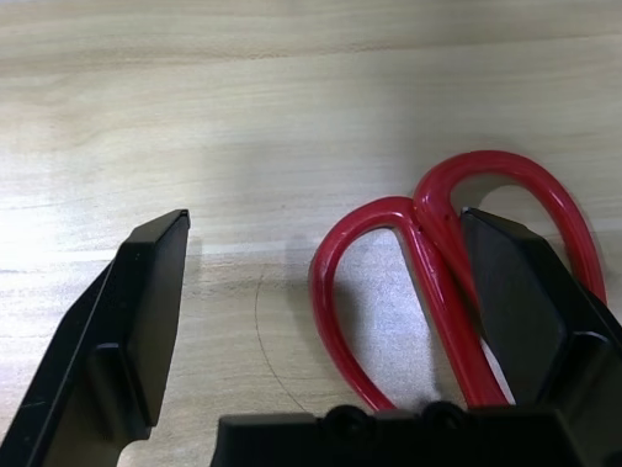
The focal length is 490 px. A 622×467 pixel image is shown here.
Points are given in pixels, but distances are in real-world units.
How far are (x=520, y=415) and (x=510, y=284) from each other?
0.044 meters

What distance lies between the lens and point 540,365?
0.093 metres

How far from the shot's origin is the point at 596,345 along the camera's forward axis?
0.272 feet

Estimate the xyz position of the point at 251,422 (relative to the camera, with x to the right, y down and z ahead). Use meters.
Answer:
(-0.008, 0.026, 0.069)

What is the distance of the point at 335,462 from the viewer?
0.063 m

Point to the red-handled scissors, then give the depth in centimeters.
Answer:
(447, 272), 16.4 centimeters

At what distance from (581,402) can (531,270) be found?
0.025 m

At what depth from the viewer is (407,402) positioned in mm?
169

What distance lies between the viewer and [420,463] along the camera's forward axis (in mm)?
63

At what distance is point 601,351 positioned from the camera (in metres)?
0.083

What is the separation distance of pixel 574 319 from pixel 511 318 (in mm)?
21

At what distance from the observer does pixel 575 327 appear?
0.277 ft

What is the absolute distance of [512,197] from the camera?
178 mm

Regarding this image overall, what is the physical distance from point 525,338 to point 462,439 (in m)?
0.042

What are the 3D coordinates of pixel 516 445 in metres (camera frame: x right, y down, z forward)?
(0.027, 0.028, 0.064)
